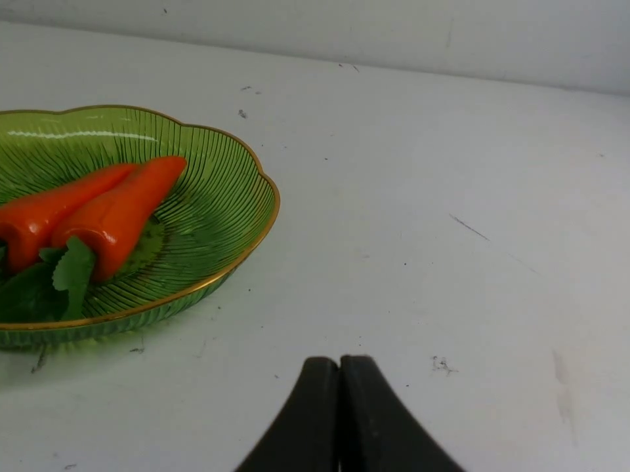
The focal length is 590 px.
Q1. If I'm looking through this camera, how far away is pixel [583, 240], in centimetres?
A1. Approximately 44.4cm.

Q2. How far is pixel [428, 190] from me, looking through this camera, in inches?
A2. Roughly 19.3in.

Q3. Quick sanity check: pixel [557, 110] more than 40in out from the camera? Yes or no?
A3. no

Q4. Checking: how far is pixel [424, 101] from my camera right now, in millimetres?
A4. That's 646mm.

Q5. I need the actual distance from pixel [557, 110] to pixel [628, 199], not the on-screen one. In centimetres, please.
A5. Estimated: 18.5cm.

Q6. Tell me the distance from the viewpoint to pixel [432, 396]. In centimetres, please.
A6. About 31.0cm from the camera.

